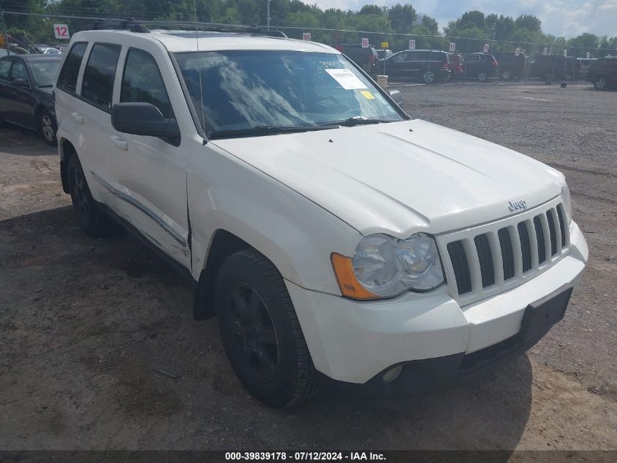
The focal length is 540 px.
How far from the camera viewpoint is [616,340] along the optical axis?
3.64 meters

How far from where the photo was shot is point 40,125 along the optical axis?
9.75 meters

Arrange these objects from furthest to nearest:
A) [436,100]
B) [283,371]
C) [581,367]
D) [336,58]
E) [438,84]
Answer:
[438,84]
[436,100]
[336,58]
[581,367]
[283,371]

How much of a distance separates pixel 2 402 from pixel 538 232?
3.02m

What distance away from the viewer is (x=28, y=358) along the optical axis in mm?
3388

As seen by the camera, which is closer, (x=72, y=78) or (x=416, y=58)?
(x=72, y=78)

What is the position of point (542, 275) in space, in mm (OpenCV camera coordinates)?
(1197, 224, 2773)

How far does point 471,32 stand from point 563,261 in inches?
2558

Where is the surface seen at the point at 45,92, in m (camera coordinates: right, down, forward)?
(-4.61, -2.44, 9.53)

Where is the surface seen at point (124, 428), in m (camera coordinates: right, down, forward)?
(-0.95, 1.01, 2.79)

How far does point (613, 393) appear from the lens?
10.2 feet

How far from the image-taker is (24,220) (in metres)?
5.91

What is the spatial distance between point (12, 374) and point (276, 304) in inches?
71.4

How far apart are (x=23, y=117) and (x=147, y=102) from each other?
7.88 meters

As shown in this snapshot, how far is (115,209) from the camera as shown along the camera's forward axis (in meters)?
4.45

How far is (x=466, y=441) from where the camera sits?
2.74 meters

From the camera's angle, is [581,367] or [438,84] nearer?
[581,367]

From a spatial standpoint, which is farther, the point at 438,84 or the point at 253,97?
the point at 438,84

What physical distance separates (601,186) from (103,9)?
2374 cm

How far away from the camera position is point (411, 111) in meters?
15.7

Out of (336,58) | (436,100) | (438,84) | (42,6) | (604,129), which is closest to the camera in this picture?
(336,58)

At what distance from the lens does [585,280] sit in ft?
14.9

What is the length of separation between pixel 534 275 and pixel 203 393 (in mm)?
1902
